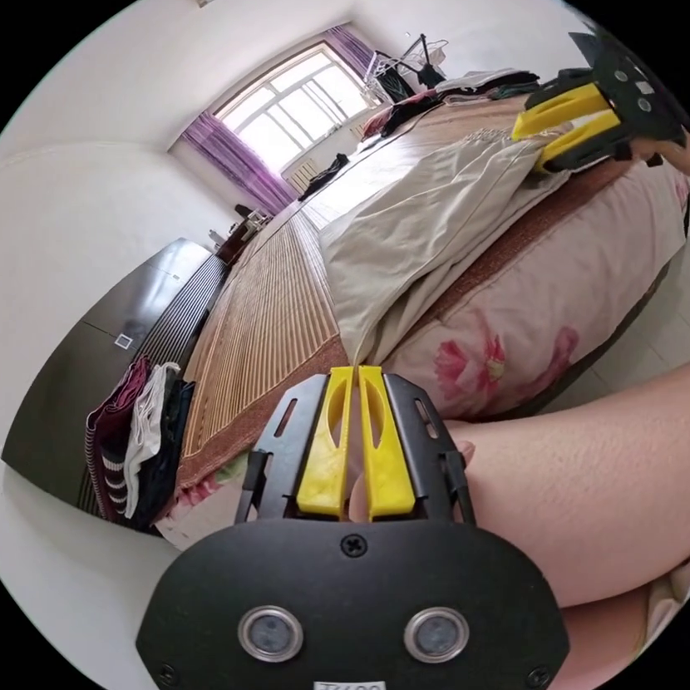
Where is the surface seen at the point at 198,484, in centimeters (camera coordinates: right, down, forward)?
(-38.7, 34.9, 46.2)

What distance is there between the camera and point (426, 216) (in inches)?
14.10

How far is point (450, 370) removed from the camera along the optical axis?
0.289 meters

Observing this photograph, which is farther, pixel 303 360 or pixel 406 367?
pixel 303 360

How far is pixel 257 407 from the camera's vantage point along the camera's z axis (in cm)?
43.9

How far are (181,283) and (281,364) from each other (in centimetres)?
259.5

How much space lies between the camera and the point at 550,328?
0.244 m

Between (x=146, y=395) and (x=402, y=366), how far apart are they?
922mm

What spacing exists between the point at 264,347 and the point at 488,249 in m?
0.532

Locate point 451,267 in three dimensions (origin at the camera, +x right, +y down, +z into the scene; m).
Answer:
(0.148, -0.112, 0.299)

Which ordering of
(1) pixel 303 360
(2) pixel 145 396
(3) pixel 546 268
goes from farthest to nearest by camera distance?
(2) pixel 145 396, (1) pixel 303 360, (3) pixel 546 268

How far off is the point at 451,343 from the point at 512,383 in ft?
0.388

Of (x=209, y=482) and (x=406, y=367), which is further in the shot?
(x=209, y=482)

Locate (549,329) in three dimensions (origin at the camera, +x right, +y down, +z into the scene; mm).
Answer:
(277, -29, 244)

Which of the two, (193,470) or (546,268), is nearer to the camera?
(546,268)

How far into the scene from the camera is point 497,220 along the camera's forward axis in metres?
0.274

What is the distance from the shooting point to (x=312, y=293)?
1.851 ft

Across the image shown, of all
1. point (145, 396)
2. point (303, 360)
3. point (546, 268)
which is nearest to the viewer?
point (546, 268)

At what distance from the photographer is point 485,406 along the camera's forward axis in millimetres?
314

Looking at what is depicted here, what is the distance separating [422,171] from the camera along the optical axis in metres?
0.458

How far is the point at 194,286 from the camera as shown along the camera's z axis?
2394 mm

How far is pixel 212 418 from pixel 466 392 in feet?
2.041

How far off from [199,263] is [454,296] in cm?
345.1
